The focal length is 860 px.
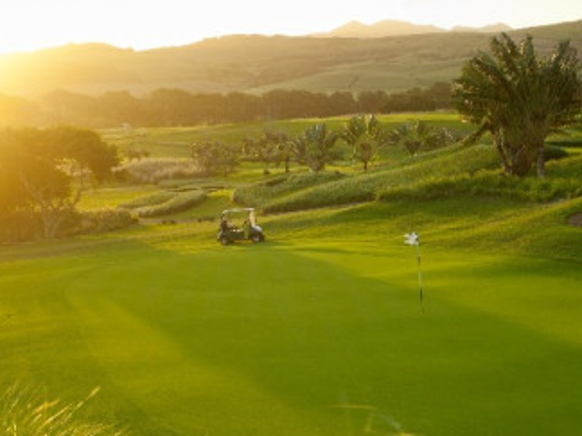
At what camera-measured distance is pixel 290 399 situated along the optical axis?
36.5ft

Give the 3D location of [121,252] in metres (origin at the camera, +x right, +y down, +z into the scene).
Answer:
(-6.88, 1.47, 35.84)

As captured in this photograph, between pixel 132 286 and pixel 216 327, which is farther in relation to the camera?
pixel 132 286

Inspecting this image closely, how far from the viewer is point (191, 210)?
61.0 meters

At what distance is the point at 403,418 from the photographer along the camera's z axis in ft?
32.9

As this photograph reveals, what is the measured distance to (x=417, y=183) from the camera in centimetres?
4122

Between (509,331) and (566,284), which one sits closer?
(509,331)

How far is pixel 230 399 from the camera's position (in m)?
11.3

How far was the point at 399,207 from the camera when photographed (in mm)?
38009

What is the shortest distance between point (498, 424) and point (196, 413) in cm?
375

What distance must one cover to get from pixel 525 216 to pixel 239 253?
395 inches

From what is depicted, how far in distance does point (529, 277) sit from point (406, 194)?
18965mm

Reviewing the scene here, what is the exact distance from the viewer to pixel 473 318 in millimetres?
15575

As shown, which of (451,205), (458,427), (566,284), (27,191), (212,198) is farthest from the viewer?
(212,198)

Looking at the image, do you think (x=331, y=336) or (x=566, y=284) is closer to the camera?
(x=331, y=336)

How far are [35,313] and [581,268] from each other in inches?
526

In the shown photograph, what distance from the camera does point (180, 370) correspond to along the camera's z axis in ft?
42.6

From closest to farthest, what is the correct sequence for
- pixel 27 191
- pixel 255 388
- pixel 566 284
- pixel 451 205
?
pixel 255 388
pixel 566 284
pixel 451 205
pixel 27 191

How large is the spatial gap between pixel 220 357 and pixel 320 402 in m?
3.16

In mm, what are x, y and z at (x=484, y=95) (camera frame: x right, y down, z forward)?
(8552, -5322, 37526)

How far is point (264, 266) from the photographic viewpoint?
24054mm

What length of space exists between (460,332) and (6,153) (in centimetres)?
4263

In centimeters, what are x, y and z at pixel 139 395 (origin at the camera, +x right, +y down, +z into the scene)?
(-205, 245, 1178)
